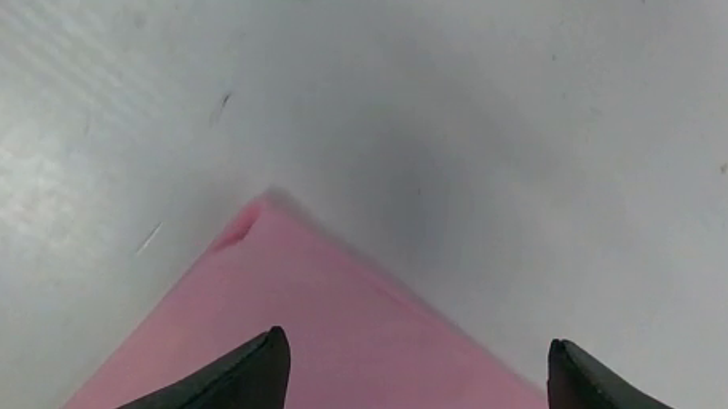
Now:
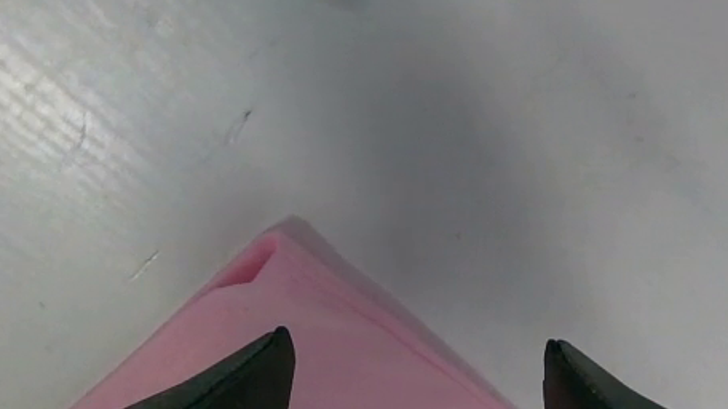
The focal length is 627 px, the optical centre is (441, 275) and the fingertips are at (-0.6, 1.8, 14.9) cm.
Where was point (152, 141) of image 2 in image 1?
[146, 128]
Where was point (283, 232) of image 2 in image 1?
[266, 200]
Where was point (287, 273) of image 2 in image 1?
[273, 236]
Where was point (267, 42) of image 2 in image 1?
[238, 32]
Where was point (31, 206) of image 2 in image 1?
[42, 195]
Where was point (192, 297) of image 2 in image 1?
[193, 264]
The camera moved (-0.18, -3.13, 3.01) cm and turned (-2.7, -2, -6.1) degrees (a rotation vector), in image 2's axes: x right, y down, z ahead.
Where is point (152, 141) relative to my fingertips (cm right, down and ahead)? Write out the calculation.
Same point in image 1: (146, 128)
Lens distortion: small
Without the rotation = (146, 128) rotated by (2.7, 2, 6.1) degrees = (187, 70)
Disparity in y = 70 - 141 = -71 px
Pixels from centre = 70 - 275 = -205 px
Depth = (focal length * move down - pixels from centre * move ahead) / disparity = (627 * (-3.13) - (-205) * 3.01) / (-71) = (-1962.51 - (-617.05)) / (-71) = -1345.46 / (-71) = 19.0 cm
Right of the camera = (x - centre x) * depth / focal length = (152 - 441) * 19.0 / 627 = -8.8 cm
Down from the camera = (y - centre y) * depth / focal length = (141 - 275) * 19.0 / 627 = -4.1 cm
From the fingertips = (right, down, depth) - fingertips = (-8.8, -4.1, 19.0) - (-0.6, 1.8, 14.9) = (-8.2, -5.9, 4.1) cm
Between the fingers? no
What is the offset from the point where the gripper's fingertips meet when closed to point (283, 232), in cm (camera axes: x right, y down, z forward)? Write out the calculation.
Same point in image 1: (266, 200)
Lens distortion: small
Without the rotation = (266, 200) rotated by (2.7, 2, 6.1) degrees = (299, 154)
Disparity in y = 154 - 232 = -78 px
Pixels from centre = 154 - 275 = -121 px
Depth = (focal length * move down - pixels from centre * move ahead) / disparity = (627 * (-3.13) - (-121) * 3.01) / (-78) = (-1962.51 - (-364.21)) / (-78) = -1598.3 / (-78) = 20.5 cm
Right of the camera = (x - centre x) * depth / focal length = (283 - 441) * 20.5 / 627 = -5.2 cm
Down from the camera = (y - centre y) * depth / focal length = (232 - 275) * 20.5 / 627 = -1.4 cm
From the fingertips = (right, down, depth) - fingertips = (-5.2, -1.4, 20.5) - (-0.6, 1.8, 14.9) = (-4.6, -3.2, 5.6) cm
Between the fingers? no
